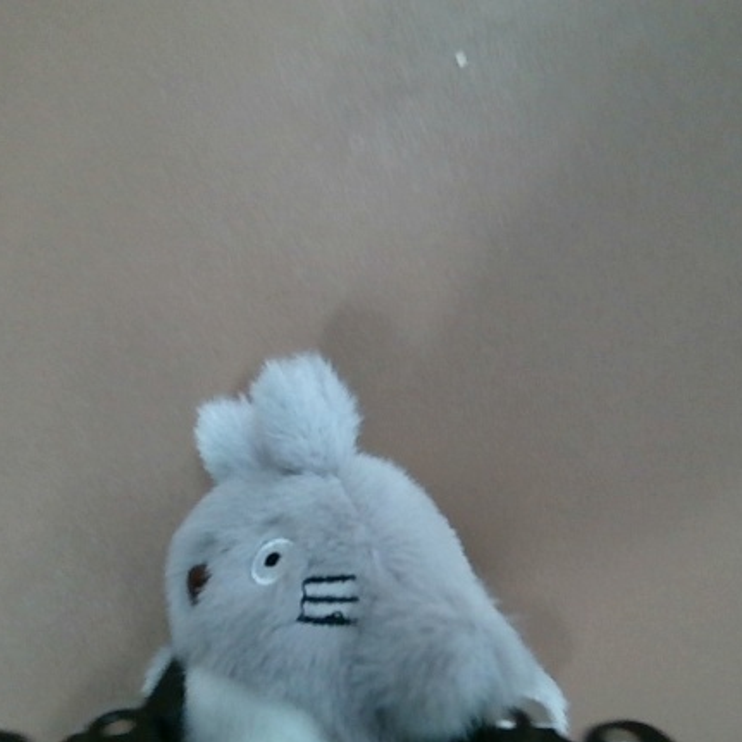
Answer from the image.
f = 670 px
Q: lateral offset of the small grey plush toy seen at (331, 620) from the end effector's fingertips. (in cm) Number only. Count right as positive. 0.3
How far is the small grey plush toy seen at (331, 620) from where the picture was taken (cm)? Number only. 12.4
